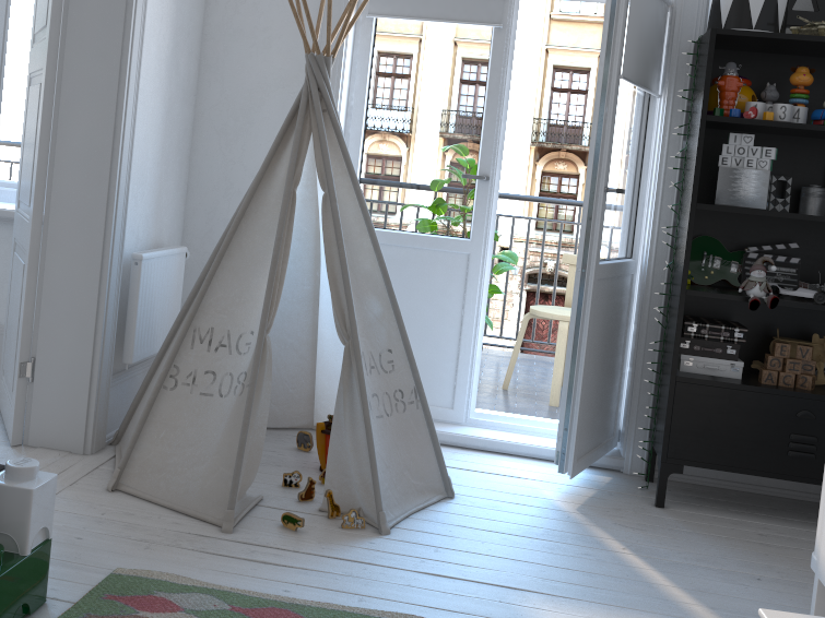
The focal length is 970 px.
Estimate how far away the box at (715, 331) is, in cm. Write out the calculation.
Endpoints: (682, 327), (746, 333)
Real size: about 23.5 cm
Size in pixels = sqrt((746 - 682)^2 + (333 - 327)^2) = 64 px
Distance from the camera = focal length * real size / size in pixels = 970 * 23.5 / 64 = 356.2 cm
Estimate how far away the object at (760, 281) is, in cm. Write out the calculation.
Endpoints: (757, 258), (757, 309)
Real size: about 17.4 cm
Size in pixels = 309 - 258 = 51 px
Distance from the camera = focal length * real size / size in pixels = 970 * 17.4 / 51 = 330.9 cm
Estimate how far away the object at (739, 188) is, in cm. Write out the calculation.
Endpoints: (717, 184), (769, 190)
Real size: about 18.6 cm
Size in pixels = sqrt((769 - 717)^2 + (190 - 184)^2) = 52 px
Distance from the camera = focal length * real size / size in pixels = 970 * 18.6 / 52 = 347.0 cm
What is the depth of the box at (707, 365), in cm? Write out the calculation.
Endpoints: (679, 363), (742, 370)
Real size: about 23.0 cm
Size in pixels = sqrt((742 - 679)^2 + (370 - 363)^2) = 63 px
Distance from the camera = focal length * real size / size in pixels = 970 * 23.0 / 63 = 354.1 cm
